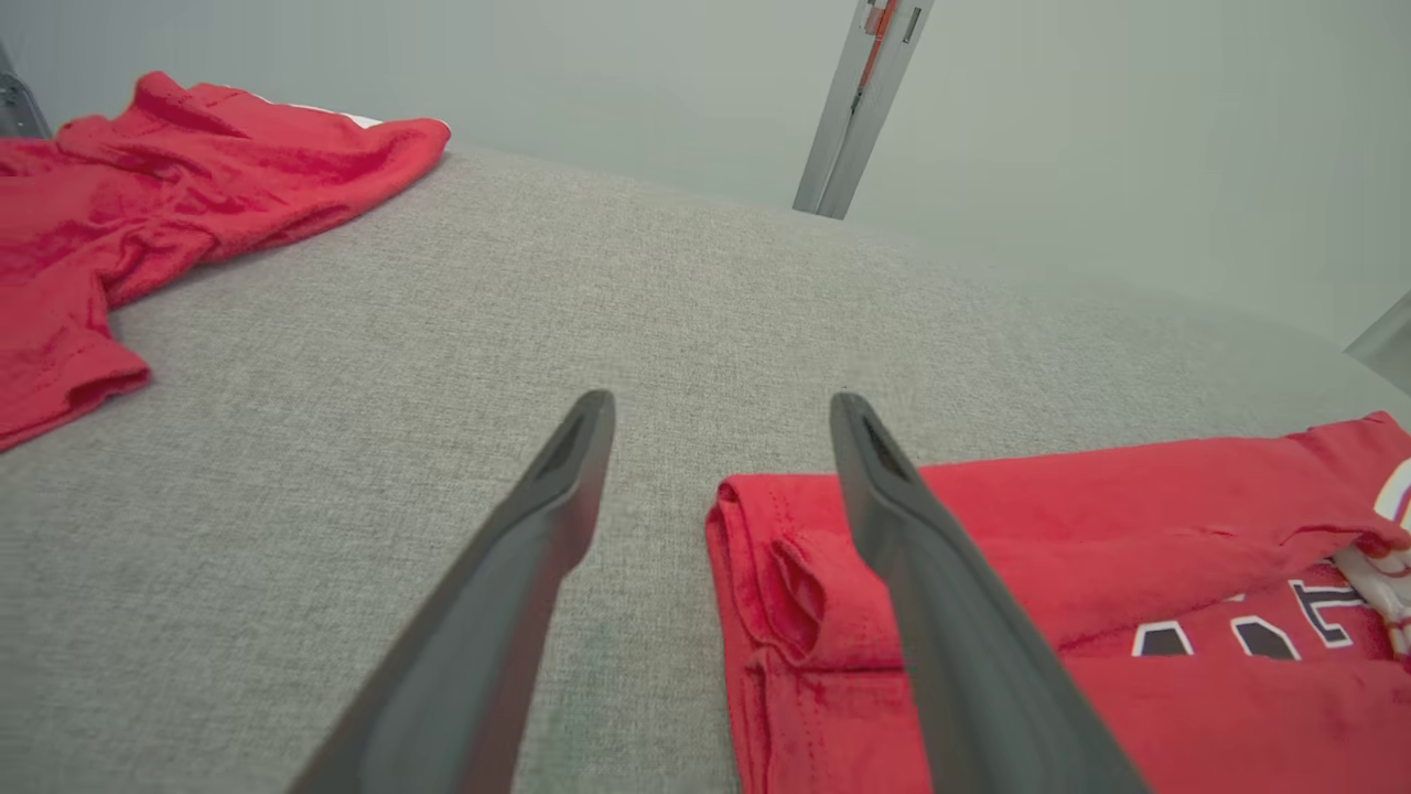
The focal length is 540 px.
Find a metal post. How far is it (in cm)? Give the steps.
Location: (861, 109)
Endpoints: (828, 93), (888, 114)
Apparent size = √((888 − 828)² + (114 − 93)²) = 64 px
Actual size ≈ 7.8 cm
Depth = focal length × actual size ÷ apparent size = 540 × 7.8 ÷ 64 = 65.8 cm
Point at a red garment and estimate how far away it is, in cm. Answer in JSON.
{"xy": [167, 186], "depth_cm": 22.4}
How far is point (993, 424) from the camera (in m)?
0.245
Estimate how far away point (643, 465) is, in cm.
19.0
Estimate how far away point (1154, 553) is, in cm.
19.1
